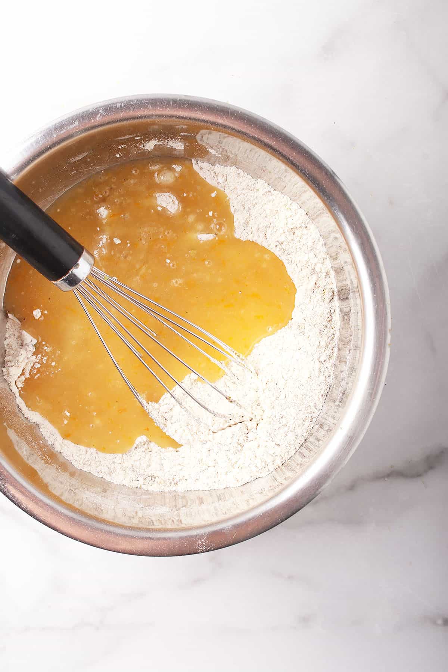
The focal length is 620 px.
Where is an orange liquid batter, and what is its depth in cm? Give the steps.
Position in the image: (154, 271)
Endpoints: (49, 420), (222, 193)
Size in the image = √((222 − 49)² + (420 − 193)²) = 285 px
Actual size ≈ 15.5 cm
Depth = focal length × actual size / size in the image = 620 × 15.5 / 285 = 33.7 cm
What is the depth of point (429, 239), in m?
0.338
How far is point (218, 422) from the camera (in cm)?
33.5
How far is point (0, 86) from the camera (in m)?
0.338
